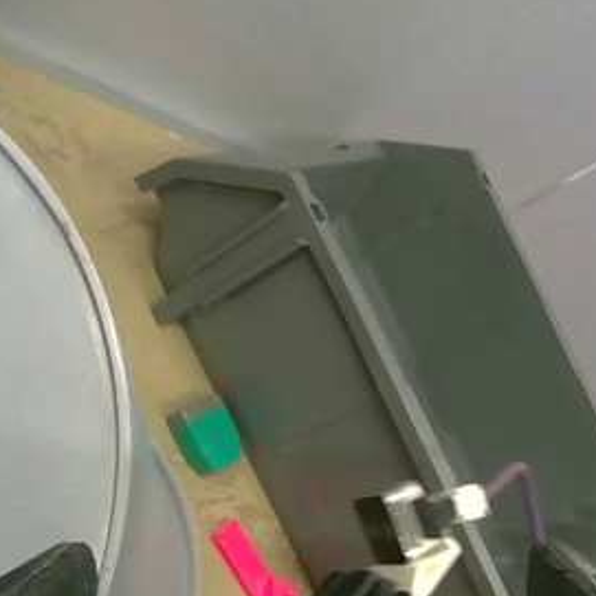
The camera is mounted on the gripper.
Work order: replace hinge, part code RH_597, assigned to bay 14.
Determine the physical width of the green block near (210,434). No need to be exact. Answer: Roughly 5 centimetres.
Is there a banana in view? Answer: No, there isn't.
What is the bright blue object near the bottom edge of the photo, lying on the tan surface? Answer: The bright object lying there is pink, not blue.
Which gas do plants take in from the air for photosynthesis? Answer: Carbon dioxide
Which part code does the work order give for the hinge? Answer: The part code for the hinge is RH_597.
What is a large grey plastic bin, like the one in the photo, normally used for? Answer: Storing things
